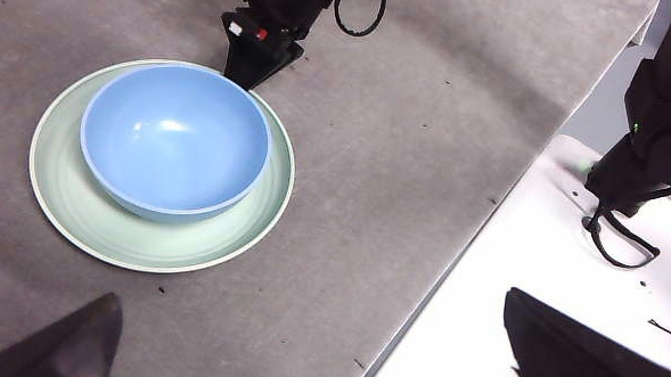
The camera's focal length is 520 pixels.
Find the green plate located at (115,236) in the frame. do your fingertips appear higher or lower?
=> The fingertips are lower in the frame.
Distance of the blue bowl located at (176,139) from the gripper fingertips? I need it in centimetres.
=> Close to 36 centimetres.
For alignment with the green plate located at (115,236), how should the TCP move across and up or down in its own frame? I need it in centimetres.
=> The sideways and vertical offset from the gripper's axis to the green plate located at (115,236) is 15 centimetres left and 11 centimetres down.
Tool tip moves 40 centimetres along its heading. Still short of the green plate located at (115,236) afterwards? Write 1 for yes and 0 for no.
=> 0
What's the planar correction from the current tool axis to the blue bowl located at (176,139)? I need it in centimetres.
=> The alignment correction needed for the blue bowl located at (176,139) in the gripper's own frame is 12 centimetres left and 6 centimetres down.
